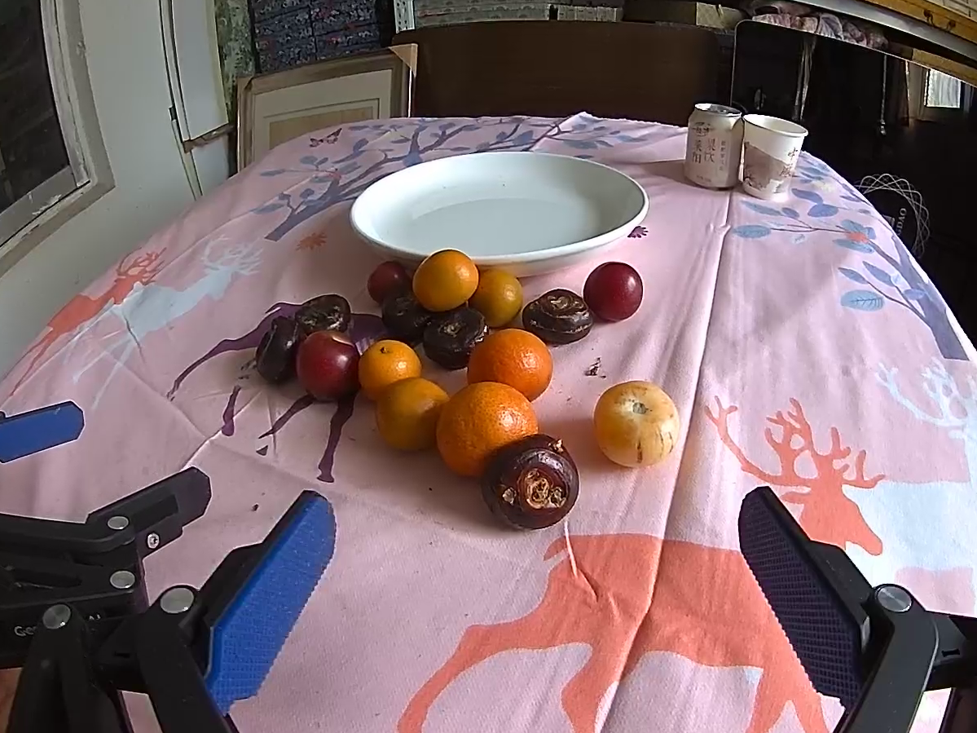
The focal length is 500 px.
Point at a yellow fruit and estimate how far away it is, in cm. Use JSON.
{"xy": [407, 413], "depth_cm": 23.5}
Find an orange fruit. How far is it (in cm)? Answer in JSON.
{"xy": [484, 417], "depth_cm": 21.7}
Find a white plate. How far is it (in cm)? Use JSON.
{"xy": [520, 210], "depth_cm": 46.1}
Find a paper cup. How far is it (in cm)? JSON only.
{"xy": [773, 141], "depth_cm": 45.0}
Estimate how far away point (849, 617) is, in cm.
6.2
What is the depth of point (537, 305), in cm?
31.9
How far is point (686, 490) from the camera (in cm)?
22.8
